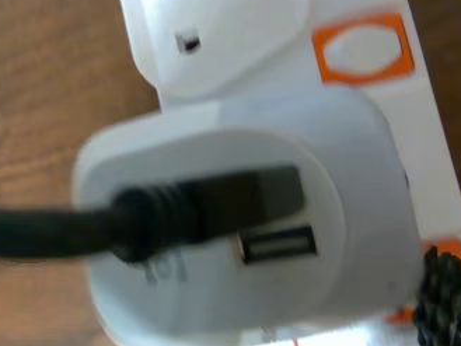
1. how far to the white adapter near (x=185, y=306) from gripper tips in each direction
2 mm right; 9 mm up; 7 mm back
